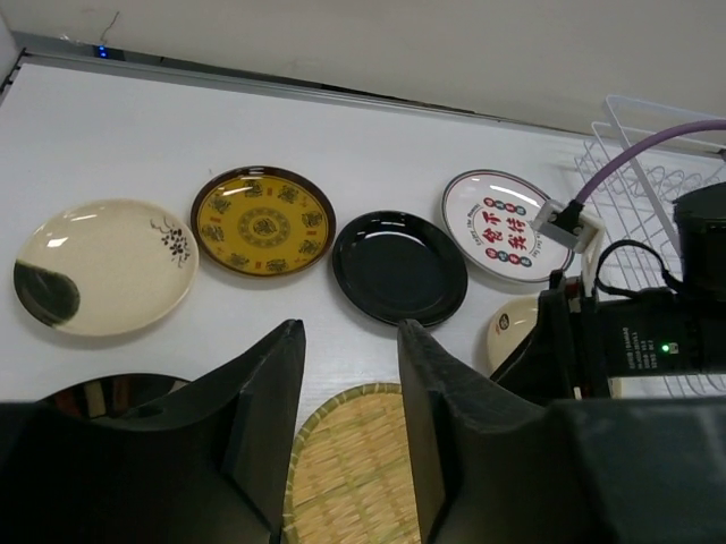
Q1. To put the yellow patterned plate at column 263, row 221 where the small cream plate at column 109, row 265 is, should it go right or left in the photo?
A1. Left.

Q2. Relative to the woven plate at column 348, row 495, tell me if the small cream plate at column 109, row 265 is right or left in the image.
A2. Left.

Q3. With the woven plate at column 348, row 495 as the fixed target, is the yellow patterned plate at column 263, row 221 moved down or up in the image?
A3. Down.

Q4. To drag the woven plate at column 348, row 495 across to the small cream plate at column 109, row 265, does it go up or down in the image?
A4. Up.

